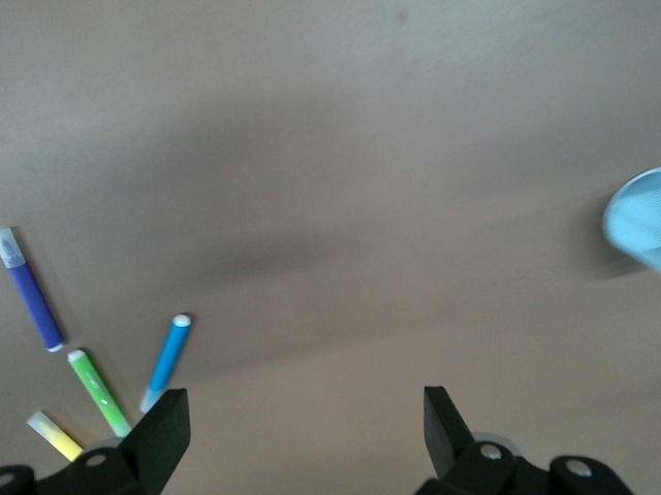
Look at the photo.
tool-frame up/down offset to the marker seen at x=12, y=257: Up by 2.8 cm
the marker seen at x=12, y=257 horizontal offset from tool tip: Left by 28.6 cm
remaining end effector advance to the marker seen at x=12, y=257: 21.4 cm
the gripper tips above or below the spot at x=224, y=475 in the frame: Above
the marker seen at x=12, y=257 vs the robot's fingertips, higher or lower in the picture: Higher
